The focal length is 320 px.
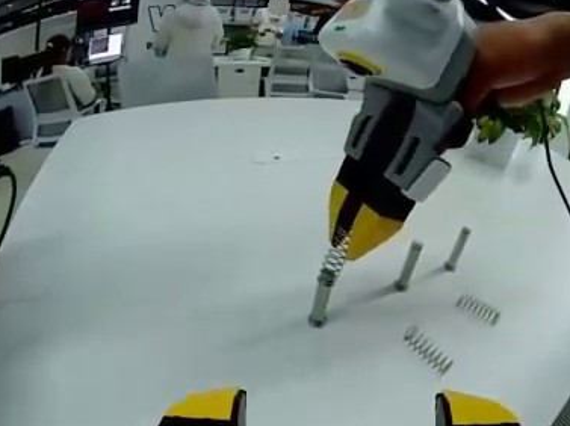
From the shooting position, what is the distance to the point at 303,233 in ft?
1.303

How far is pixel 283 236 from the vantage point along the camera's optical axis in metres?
0.389

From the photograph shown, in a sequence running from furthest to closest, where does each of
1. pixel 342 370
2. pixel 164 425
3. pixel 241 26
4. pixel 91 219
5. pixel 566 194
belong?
pixel 241 26, pixel 566 194, pixel 91 219, pixel 342 370, pixel 164 425

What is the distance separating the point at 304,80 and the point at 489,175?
8.613 feet

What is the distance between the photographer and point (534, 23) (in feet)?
0.439

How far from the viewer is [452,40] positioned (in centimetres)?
13.5

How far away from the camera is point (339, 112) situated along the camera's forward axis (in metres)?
1.052

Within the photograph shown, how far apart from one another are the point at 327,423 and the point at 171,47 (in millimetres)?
2502

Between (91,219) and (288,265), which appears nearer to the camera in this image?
(288,265)

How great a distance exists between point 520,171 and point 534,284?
669mm

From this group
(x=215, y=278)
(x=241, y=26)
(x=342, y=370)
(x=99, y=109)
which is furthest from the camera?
(x=241, y=26)

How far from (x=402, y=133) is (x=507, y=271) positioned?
12.04 inches

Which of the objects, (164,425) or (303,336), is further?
(303,336)

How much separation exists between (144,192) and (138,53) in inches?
223.27

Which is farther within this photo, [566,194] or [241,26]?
[241,26]

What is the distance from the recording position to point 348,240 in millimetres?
226

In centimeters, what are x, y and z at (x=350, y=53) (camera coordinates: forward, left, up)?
(15.4, -3.1, 8.7)

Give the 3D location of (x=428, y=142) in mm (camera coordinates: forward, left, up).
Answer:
(170, -82, 43)

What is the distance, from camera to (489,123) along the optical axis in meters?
0.725

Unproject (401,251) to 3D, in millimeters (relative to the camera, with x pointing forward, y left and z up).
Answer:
(379, -145, -48)

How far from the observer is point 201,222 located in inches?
15.90

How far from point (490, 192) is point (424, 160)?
22.19 inches

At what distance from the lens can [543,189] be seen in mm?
702
